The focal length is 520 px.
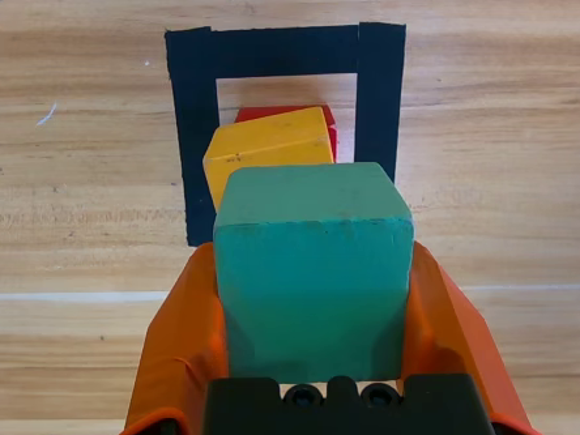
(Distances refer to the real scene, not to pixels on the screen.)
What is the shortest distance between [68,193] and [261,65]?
11.3 cm

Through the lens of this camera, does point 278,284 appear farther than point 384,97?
No

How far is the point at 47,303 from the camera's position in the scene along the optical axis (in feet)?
0.899

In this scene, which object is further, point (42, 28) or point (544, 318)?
point (544, 318)

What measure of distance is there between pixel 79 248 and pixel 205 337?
185mm

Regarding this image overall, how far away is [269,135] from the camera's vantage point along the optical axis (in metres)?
0.174

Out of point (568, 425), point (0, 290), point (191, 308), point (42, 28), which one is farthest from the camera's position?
point (568, 425)

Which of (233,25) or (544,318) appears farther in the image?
(544,318)

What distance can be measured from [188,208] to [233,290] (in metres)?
0.147

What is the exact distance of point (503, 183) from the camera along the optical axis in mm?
250

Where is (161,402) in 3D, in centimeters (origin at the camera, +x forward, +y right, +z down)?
(8.7, -2.2, 3.2)

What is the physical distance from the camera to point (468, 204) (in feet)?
0.832

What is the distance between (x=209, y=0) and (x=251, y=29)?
2.1cm

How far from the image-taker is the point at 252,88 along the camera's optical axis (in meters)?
0.230

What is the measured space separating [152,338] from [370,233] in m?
0.049

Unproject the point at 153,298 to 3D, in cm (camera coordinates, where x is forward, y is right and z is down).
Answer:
(27.4, -7.4, 4.4)

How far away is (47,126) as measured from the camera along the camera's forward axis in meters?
0.235

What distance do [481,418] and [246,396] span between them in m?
0.035

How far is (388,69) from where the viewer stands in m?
0.227

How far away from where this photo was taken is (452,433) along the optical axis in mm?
71

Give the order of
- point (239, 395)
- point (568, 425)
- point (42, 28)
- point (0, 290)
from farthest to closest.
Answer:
point (568, 425) > point (0, 290) > point (42, 28) > point (239, 395)

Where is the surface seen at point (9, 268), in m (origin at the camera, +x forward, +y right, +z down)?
(0.265, -0.148, 0.027)

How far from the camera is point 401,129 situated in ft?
0.782
